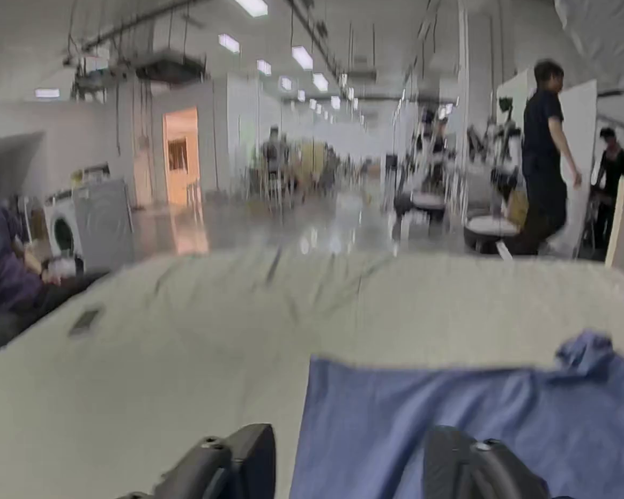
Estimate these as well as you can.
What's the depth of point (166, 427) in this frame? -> about 13.5 inches
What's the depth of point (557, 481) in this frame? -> about 7.8 inches
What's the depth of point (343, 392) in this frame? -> about 16.0 inches
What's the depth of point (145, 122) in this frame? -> about 262.9 inches
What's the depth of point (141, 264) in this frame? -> about 42.5 inches
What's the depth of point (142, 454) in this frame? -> about 11.6 inches
